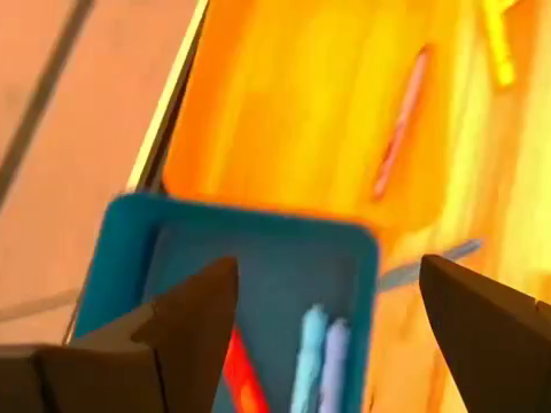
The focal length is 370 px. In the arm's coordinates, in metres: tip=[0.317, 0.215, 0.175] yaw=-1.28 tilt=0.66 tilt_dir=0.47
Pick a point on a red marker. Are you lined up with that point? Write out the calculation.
Red marker: at (243, 384)
Where the gripper would land if lowered vertically: (346, 304)
Error right in the picture ≈ -0.073 m
Error up in the picture ≈ -0.055 m
Picture right, in the arm's axes = (cos(yaw), sin(yaw)) = (cos(-1.28), sin(-1.28)) = (0.287, -0.958)
Picture up, in the arm's axes = (-sin(yaw), cos(yaw)) = (0.958, 0.287)
Move = error right × picture right + error up × picture up = -0.073 × (0.287, -0.958) + (-0.055) × (0.958, 0.287) = (-0.074, 0.054) m
Goal = tip + move = (0.317, 0.215) + (-0.074, 0.054) = (0.243, 0.269) m
Length of the move = √((-0.074)² + 0.054²) = 0.092 m
Lined up (within 0.02 m)? 0.092 ≥ 0.02, so no
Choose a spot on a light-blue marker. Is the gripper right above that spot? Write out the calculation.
Light-blue marker: at (315, 317)
Where the gripper would land if lowered vertically: (346, 304)
Error right in the picture ≈ -0.024 m
Error up in the picture ≈ -0.010 m
Picture right, in the arm's axes = (cos(yaw), sin(yaw)) = (cos(-1.28), sin(-1.28)) = (0.287, -0.958)
Picture up, in the arm's axes = (-sin(yaw), cos(yaw)) = (0.958, 0.287)
Move = error right × picture right + error up × picture up = -0.024 × (0.287, -0.958) + (-0.010) × (0.958, 0.287) = (-0.016, 0.020) m
Goal = tip + move = (0.317, 0.215) + (-0.016, 0.020) = (0.301, 0.235) m
Length of the move = √((-0.016)² + 0.020²) = 0.026 m
Lined up (within 0.02 m)? 0.026 ≥ 0.02, so no
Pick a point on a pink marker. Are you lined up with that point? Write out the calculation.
Pink marker: at (423, 59)
Where the gripper would land if lowered vertically: (346, 304)
Error right in the picture ≈ 0.074 m
Error up in the picture ≈ 0.206 m
Picture right, in the arm's axes = (cos(yaw), sin(yaw)) = (cos(-1.28), sin(-1.28)) = (0.287, -0.958)
Picture up, in the arm's axes = (-sin(yaw), cos(yaw)) = (0.958, 0.287)
Move = error right × picture right + error up × picture up = 0.074 × (0.287, -0.958) + 0.206 × (0.958, 0.287) = (0.219, -0.012) m
Goal = tip + move = (0.317, 0.215) + (0.219, -0.012) = (0.536, 0.203) m
Length of the move = √(0.219² + (-0.012)²) = 0.219 m
Lined up (within 0.02 m)? 0.219 ≥ 0.02, so no
